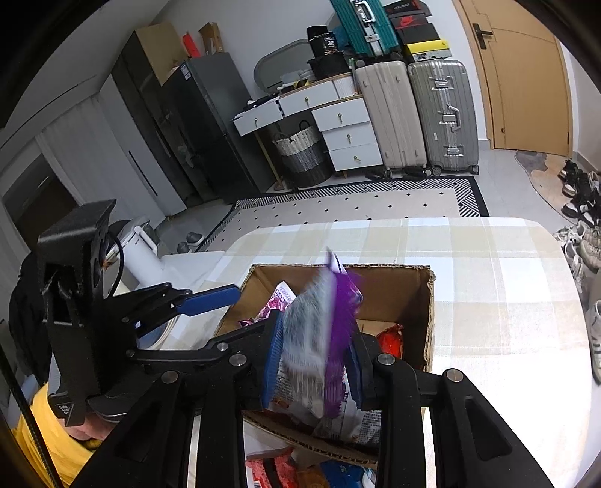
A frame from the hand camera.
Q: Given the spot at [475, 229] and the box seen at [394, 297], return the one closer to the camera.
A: The box seen at [394, 297]
